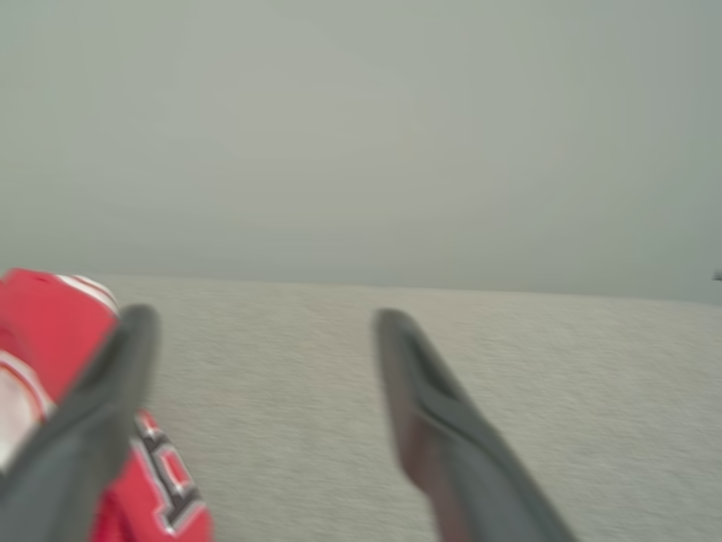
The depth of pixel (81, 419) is 7 centimeters.
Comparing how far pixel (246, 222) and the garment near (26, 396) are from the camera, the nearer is the garment near (26, 396).
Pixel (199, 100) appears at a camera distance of 63 centimeters.
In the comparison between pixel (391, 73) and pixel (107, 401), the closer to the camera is pixel (107, 401).
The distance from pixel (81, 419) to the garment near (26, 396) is 26 centimeters.
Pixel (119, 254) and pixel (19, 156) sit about 19 centimeters from each other.
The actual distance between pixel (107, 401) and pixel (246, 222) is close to 64 centimeters.
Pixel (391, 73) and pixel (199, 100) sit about 22 centimeters from each other.
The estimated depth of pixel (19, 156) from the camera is 65 centimeters.
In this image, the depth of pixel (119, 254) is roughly 72 centimeters.
